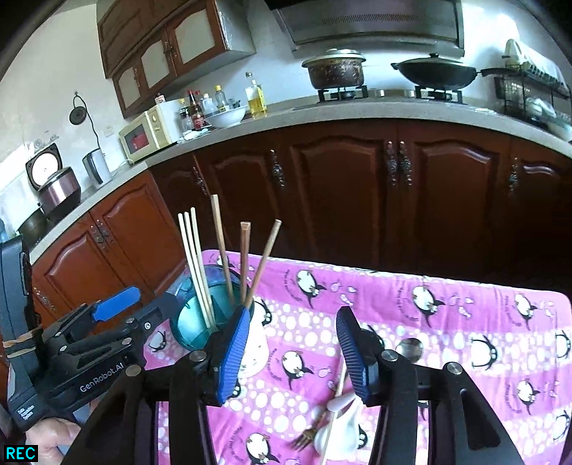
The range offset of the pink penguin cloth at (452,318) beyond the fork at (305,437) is fifty-three millimetres.
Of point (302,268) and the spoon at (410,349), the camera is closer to the spoon at (410,349).
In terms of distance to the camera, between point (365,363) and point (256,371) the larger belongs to point (256,371).
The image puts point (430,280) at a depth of two hundred eighty-eight millimetres.
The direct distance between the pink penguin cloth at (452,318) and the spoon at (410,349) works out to eighty millimetres.
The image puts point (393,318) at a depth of two hundred ninety millimetres.
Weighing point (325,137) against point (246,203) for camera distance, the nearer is point (325,137).
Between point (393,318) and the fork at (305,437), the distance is two hundred ten millimetres.
